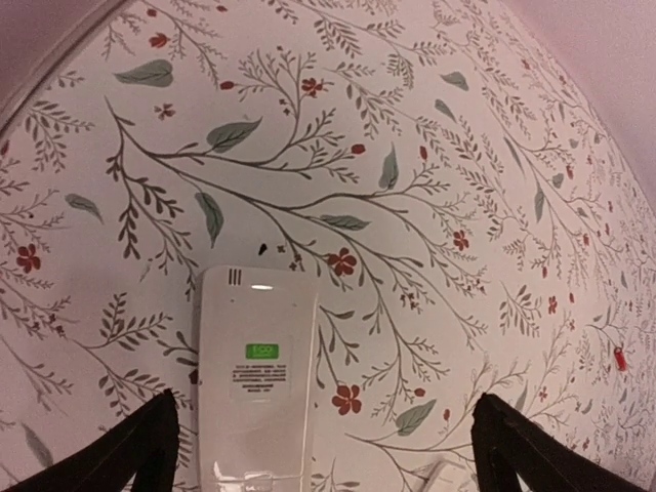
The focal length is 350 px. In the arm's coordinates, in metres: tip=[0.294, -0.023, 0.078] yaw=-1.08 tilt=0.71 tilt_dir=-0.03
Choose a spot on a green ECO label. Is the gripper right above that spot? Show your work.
Green ECO label: at (256, 351)
Going straight down, the gripper lands at: (274, 377)
Offset right in the image ~ -0.007 m
Offset up in the image ~ 0.012 m
Image right, in the arm's axes = (cos(yaw), sin(yaw)) = (cos(-1.08), sin(-1.08)) = (0.471, -0.882)
Image up, in the arm's axes = (-sin(yaw), cos(yaw)) = (0.882, 0.471)
Move = offset right * image right + offset up * image up = -0.007 * (0.471, -0.882) + 0.012 * (0.882, 0.471) = (0.007, 0.012) m
New position = tip + move = (0.294, -0.023) + (0.007, 0.012) = (0.301, -0.011) m
Length of the move = sqrt(0.007**2 + 0.012**2) = 0.014 m
Lined up (within 0.02 m)? 0.014 < 0.02, so yes
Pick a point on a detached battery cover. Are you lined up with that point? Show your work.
Detached battery cover: at (258, 312)
Going straight down, the gripper lands at: (274, 377)
Offset right in the image ~ -0.007 m
Offset up in the image ~ 0.030 m
Image right, in the arm's axes = (cos(yaw), sin(yaw)) = (cos(-1.08), sin(-1.08)) = (0.471, -0.882)
Image up, in the arm's axes = (-sin(yaw), cos(yaw)) = (0.882, 0.471)
Move = offset right * image right + offset up * image up = -0.007 * (0.471, -0.882) + 0.030 * (0.882, 0.471) = (0.023, 0.020) m
New position = tip + move = (0.294, -0.023) + (0.023, 0.020) = (0.317, -0.003) m
Length of the move = sqrt(0.023**2 + 0.020**2) = 0.030 m
Lined up (within 0.02 m)? 0.030 >= 0.02, so no
